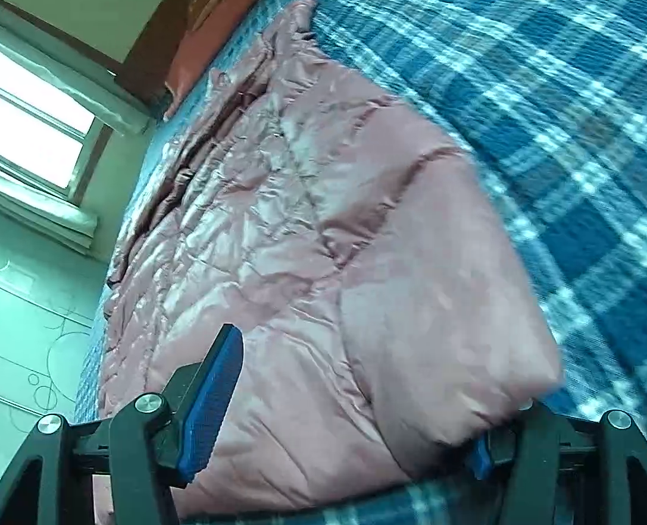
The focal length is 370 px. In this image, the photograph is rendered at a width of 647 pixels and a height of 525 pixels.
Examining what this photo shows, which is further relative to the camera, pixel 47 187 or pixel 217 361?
pixel 47 187

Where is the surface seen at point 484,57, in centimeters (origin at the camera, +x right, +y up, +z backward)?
(9.2, 11.7, -17.1)

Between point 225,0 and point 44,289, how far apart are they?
88.07 inches

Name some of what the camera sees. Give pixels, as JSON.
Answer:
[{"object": "bedspread", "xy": [625, 108]}, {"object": "jacket", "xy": [328, 257]}]

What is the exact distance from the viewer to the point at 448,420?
7.8cm

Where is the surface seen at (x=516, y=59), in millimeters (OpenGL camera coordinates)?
(103, 107, -153)

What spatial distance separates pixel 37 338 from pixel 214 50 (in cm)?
208.4

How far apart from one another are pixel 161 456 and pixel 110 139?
2.498 metres

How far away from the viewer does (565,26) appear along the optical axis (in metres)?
0.131

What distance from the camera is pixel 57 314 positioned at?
2.054 metres

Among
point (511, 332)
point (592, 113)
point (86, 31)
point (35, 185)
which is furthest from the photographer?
point (35, 185)

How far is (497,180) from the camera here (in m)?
0.142

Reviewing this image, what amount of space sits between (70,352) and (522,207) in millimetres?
2656

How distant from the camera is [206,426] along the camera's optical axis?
0.083 m

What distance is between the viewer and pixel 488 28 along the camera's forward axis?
176mm

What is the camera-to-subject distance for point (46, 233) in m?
2.252

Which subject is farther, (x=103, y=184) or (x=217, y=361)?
(x=103, y=184)

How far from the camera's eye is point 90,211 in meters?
2.339
